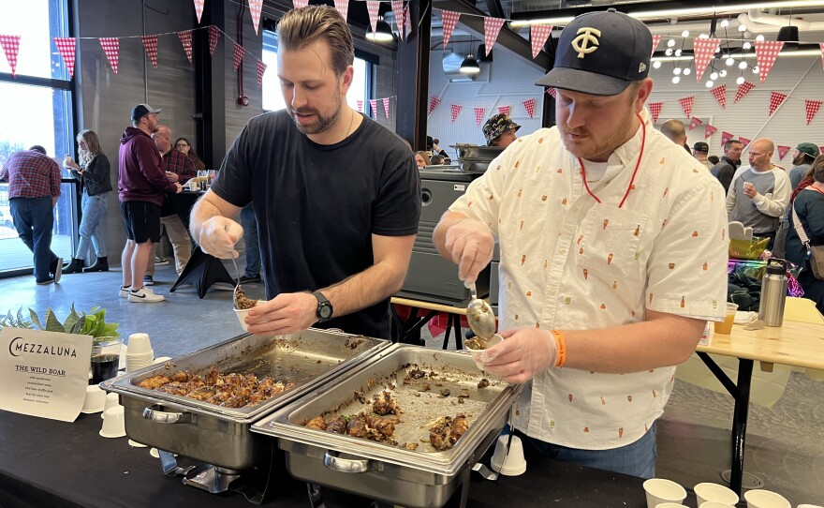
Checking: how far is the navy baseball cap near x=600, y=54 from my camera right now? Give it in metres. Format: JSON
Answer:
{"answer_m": 1.50}
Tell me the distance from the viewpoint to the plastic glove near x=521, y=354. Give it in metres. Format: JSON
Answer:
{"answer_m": 1.48}
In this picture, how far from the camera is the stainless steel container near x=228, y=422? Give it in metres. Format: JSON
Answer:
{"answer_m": 1.44}
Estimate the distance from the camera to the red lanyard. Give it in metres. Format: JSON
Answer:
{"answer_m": 1.63}
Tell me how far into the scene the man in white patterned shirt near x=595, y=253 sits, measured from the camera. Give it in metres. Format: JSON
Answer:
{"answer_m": 1.65}
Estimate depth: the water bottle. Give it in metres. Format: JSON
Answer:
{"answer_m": 3.12}
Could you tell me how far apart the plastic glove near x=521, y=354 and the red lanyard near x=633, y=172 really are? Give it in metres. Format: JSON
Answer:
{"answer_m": 0.45}
